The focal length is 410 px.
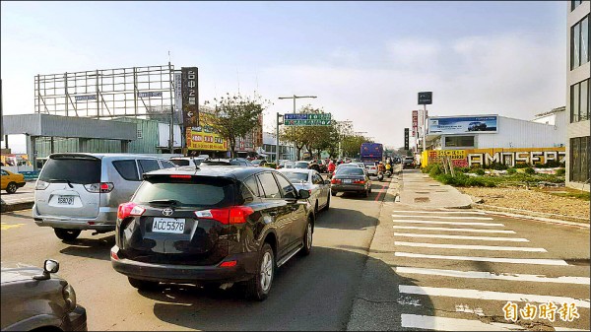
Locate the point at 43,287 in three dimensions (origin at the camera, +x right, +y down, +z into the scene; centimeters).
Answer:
(-184, 89, 298)

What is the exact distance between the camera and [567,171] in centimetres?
2347

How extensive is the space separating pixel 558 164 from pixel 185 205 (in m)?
49.8

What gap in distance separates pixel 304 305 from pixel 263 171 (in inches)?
79.7

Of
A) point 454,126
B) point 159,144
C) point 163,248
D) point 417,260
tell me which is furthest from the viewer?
point 454,126

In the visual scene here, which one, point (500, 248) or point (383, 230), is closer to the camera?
point (500, 248)

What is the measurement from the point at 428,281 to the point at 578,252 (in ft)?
13.1

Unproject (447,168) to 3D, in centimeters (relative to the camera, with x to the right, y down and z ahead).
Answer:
(1291, 25, 3462)

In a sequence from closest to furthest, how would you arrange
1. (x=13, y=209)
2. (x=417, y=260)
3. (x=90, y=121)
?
(x=417, y=260)
(x=13, y=209)
(x=90, y=121)

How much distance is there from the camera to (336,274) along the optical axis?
6.49 metres

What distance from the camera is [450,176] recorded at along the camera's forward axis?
26109 millimetres

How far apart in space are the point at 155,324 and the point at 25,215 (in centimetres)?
1046

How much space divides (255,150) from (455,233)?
57.1 m

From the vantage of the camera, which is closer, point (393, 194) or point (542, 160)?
point (393, 194)

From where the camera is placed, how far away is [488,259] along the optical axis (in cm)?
761

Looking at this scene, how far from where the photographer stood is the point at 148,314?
4.59m

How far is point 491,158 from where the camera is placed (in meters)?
48.2

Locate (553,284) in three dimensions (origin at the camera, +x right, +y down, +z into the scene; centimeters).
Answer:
(381, 175, 604)

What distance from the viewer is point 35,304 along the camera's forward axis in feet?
9.32

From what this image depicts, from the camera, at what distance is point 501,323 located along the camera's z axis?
181 inches

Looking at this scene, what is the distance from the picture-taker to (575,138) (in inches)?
907

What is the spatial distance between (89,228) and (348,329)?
551 cm

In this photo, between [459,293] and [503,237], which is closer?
[459,293]
